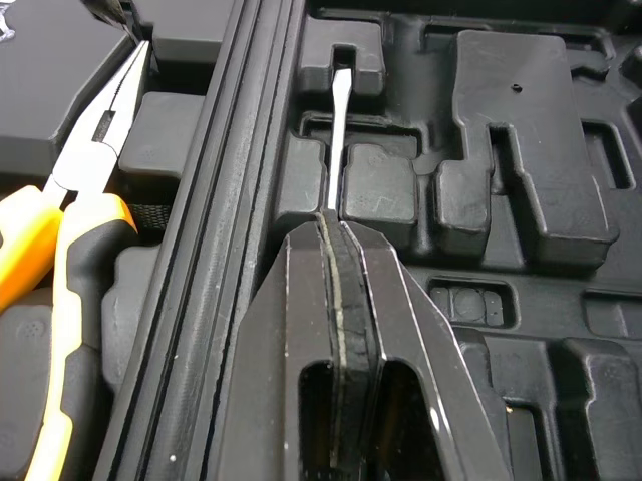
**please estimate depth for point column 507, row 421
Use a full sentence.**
In camera coordinates, point column 507, row 421 has a depth of 90 millimetres.

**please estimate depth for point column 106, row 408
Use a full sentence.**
In camera coordinates, point column 106, row 408 has a depth of 84 millimetres.

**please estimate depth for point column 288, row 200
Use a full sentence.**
In camera coordinates, point column 288, row 200 has a depth of 108 millimetres.

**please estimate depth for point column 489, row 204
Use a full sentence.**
In camera coordinates, point column 489, row 204 has a depth of 112 millimetres.

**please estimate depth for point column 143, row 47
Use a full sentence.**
In camera coordinates, point column 143, row 47 has a depth of 136 millimetres.

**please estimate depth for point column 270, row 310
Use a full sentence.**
In camera coordinates, point column 270, row 310 has a depth of 62 millimetres.

